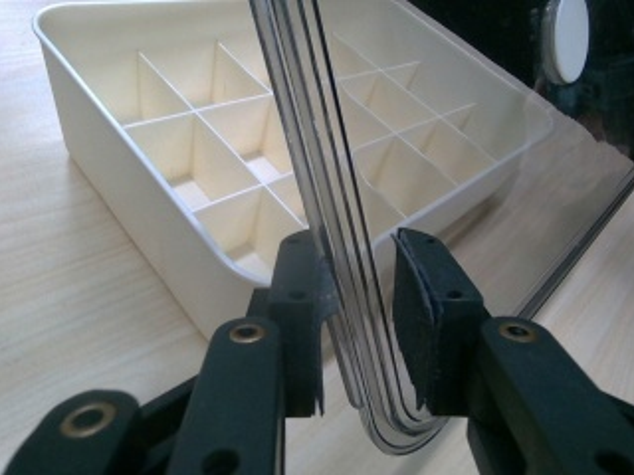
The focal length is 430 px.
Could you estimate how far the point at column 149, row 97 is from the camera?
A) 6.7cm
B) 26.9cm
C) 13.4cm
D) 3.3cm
B
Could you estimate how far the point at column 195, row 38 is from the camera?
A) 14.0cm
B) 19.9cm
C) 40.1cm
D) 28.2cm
D
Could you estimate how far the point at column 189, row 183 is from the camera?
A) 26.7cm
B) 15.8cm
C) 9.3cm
A
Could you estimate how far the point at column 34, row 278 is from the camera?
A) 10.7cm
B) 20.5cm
B
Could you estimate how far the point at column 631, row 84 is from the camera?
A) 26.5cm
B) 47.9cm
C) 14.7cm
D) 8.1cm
A
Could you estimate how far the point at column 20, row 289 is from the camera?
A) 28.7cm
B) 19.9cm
B
